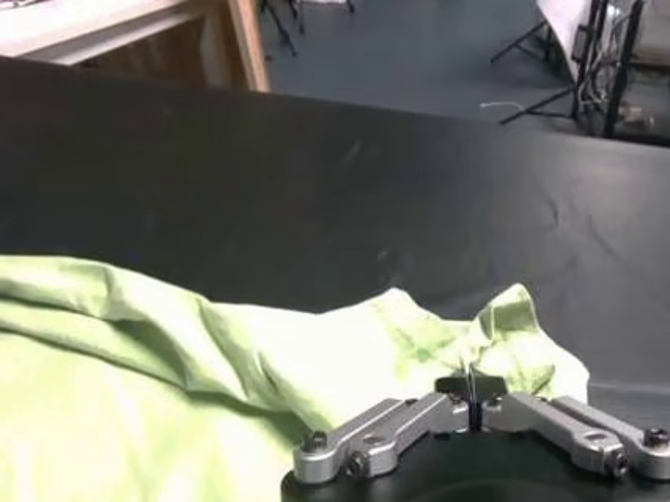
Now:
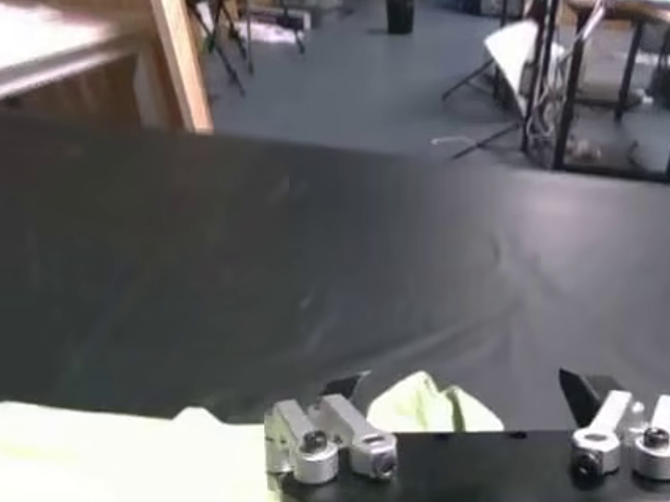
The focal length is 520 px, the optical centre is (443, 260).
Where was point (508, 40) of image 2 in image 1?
[562, 0]
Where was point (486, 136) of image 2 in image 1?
[535, 101]
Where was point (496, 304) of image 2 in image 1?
[554, 261]
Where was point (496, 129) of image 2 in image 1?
[545, 95]
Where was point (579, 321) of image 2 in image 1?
[632, 280]
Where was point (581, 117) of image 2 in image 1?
[634, 83]
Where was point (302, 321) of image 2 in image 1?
[379, 269]
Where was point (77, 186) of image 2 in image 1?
[171, 143]
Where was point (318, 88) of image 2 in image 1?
[368, 50]
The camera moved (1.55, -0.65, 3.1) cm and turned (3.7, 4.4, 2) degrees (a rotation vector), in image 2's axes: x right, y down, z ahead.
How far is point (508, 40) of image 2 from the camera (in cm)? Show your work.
In image 1: (562, 0)
Lens distortion: small
With the camera's turn undone = (562, 0) rotated by (-3.7, -4.4, -2) degrees = (510, 41)
Parallax in x = 510 - 508 = 2 px, too small to triangulate
Depth by eye ≈ 299.0 cm
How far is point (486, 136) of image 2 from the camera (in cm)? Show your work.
In image 1: (535, 101)
Lens distortion: small
With the camera's turn undone = (535, 101) rotated by (-3.7, -4.4, -2) degrees = (488, 136)
Parallax in x = 488 - 486 = 2 px, too small to triangulate
Depth by eye ≈ 275.4 cm
